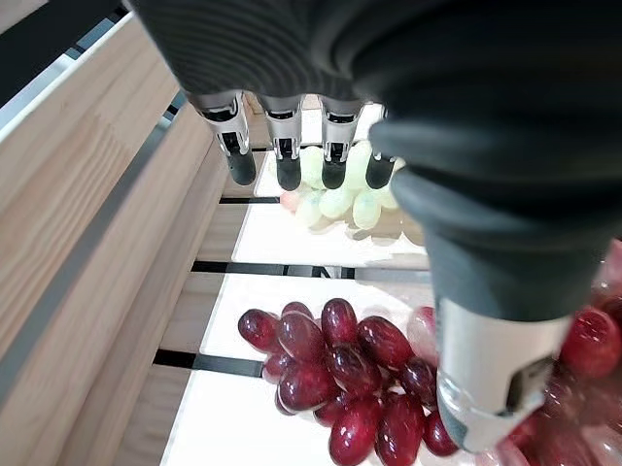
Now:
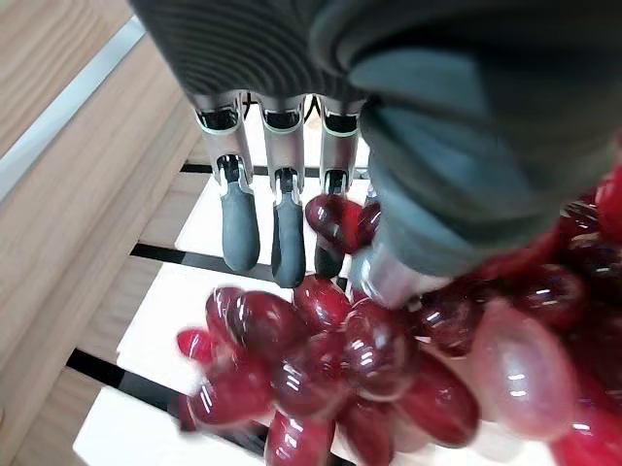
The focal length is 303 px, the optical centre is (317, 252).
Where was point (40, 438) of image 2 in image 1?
out of view
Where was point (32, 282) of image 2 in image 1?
[65, 407]
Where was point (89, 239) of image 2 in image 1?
[112, 350]
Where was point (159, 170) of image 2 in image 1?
[171, 269]
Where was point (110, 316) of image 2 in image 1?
[137, 425]
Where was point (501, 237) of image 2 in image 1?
on the gripper
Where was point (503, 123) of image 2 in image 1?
on the gripper
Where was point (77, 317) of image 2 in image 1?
[104, 432]
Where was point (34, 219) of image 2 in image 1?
[68, 345]
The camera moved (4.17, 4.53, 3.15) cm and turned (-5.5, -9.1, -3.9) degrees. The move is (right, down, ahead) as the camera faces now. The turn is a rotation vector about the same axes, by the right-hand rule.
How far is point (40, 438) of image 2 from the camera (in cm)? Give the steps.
In image 1: out of view, so can't triangulate
Depth ≈ 15.7 cm
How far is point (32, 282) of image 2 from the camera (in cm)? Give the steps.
In image 1: (65, 407)
Lens distortion: small
With the camera's turn undone = (65, 407) rotated by (5.5, 9.1, 3.9) degrees = (137, 345)
Shift in x = 137 - 32 = 105 px
Pixels from centre = 137 - 317 = -180 px
Depth = (focal length * move right - pixels from centre * move ahead) / shift = (303 * 4.17 - (-180) * 3.15) / 105 = (1263.51 - (-567)) / 105 = 1830.51 / 105 = 17.4 cm
